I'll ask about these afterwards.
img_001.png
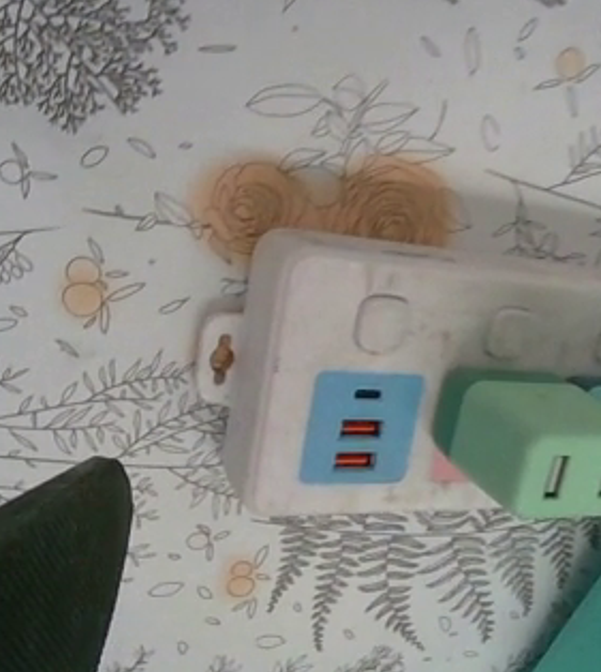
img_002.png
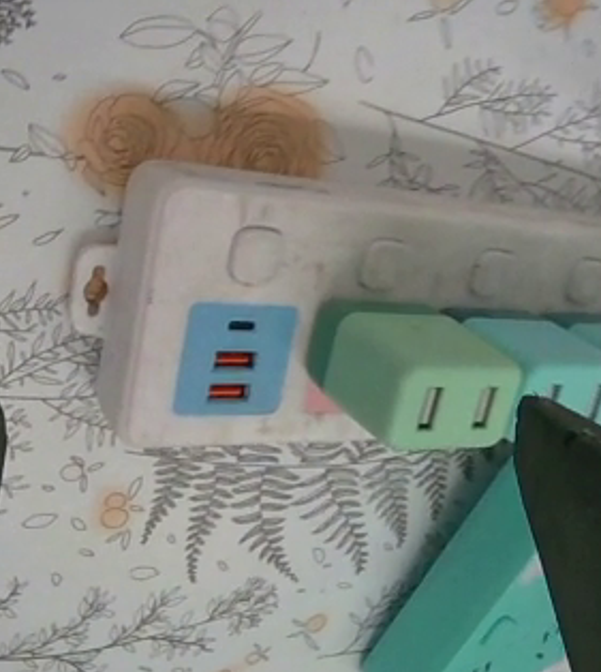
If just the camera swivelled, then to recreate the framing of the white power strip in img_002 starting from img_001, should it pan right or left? Right
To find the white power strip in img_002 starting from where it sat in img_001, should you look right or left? Left
